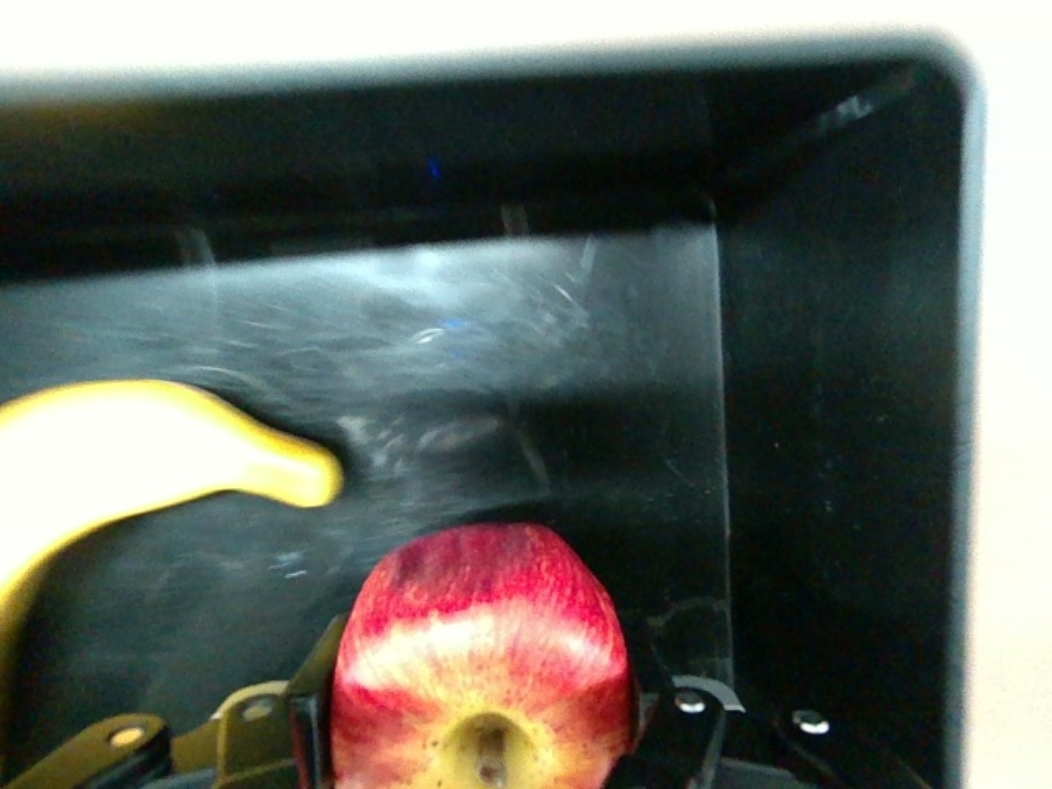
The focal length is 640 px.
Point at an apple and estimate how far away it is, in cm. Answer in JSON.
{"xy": [485, 666], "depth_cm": 12.7}
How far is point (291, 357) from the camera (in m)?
0.199
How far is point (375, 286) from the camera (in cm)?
19.8
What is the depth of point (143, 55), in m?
0.093
